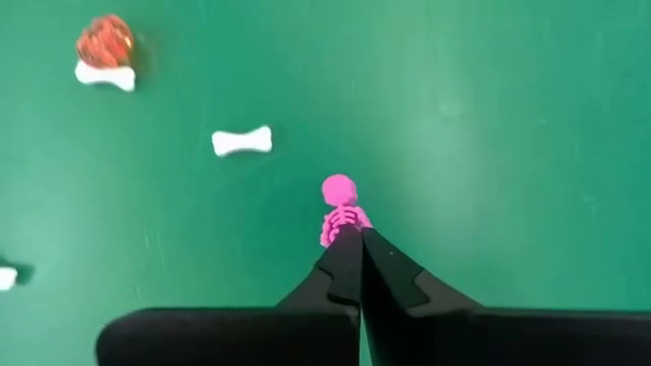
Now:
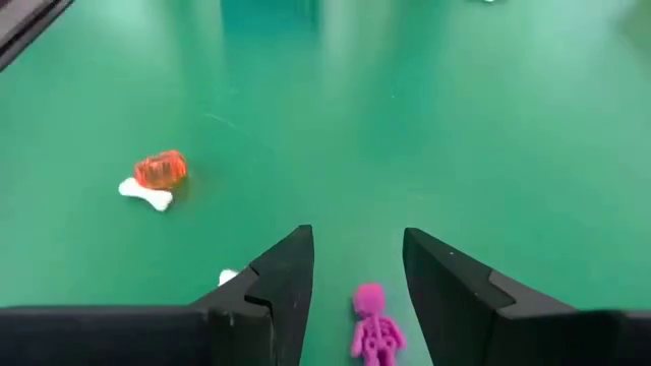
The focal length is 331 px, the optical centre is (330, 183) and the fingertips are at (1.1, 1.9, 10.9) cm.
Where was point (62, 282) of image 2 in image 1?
[82, 188]
